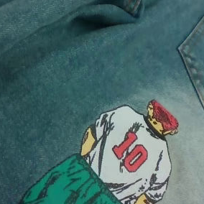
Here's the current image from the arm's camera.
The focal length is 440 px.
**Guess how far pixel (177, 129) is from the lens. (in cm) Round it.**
31

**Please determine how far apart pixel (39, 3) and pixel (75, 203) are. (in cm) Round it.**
11

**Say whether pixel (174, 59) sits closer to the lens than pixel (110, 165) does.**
no

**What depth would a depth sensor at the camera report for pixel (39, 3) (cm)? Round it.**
24

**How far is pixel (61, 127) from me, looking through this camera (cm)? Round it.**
24

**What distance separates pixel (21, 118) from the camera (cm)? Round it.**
23

